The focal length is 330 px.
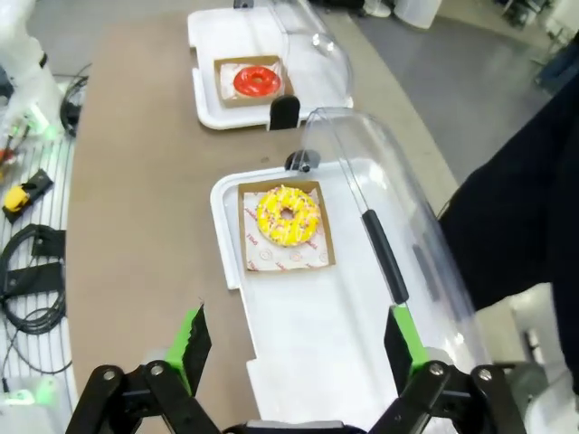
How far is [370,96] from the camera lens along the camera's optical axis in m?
2.010

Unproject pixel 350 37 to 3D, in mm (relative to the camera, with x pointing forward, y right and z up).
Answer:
(2328, 495, 1516)

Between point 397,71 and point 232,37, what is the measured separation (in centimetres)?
194.0

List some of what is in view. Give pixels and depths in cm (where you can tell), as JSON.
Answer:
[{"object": "red-glazed donut", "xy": [256, 81], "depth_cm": 60.1}, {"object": "yellow sprinkled donut", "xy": [287, 215], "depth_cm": 49.6}, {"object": "person", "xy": [516, 225]}]

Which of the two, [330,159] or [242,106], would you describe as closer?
[330,159]

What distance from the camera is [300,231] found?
1.539 feet

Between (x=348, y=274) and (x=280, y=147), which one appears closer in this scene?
(x=348, y=274)

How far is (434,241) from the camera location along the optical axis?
34.4 centimetres

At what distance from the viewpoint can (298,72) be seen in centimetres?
67.0

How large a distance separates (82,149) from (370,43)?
8.225 feet

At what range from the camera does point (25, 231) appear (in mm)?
558

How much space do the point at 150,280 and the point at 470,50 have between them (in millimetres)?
3639

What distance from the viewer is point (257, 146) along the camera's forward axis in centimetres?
57.0

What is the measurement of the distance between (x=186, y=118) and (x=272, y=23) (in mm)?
417

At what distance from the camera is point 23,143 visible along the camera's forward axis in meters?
0.649

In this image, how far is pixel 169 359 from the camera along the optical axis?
9.9 cm

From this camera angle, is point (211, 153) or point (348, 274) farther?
point (211, 153)

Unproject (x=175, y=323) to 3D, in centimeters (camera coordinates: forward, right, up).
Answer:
(41.9, -15.8, -13.7)
